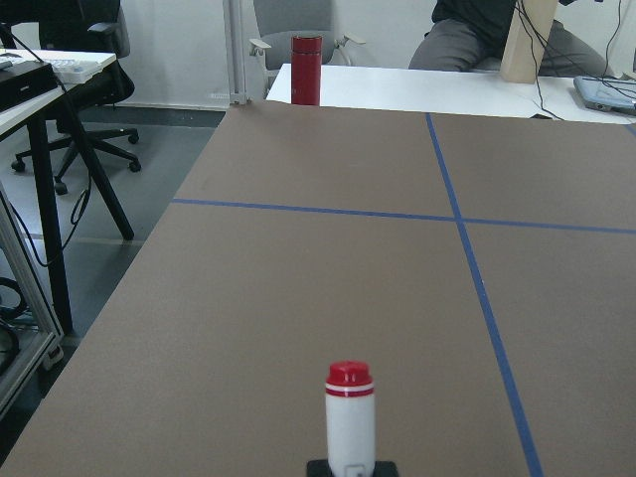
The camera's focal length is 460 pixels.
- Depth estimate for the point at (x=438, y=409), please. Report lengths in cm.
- 39.4 centimetres
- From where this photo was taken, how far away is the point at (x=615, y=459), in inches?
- 14.3 inches
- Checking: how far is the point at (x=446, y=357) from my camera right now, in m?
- 0.440 metres
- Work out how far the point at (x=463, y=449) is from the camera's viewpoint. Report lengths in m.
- 0.366 metres
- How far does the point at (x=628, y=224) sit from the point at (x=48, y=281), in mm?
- 1580 millimetres
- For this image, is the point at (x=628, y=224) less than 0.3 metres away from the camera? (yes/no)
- No
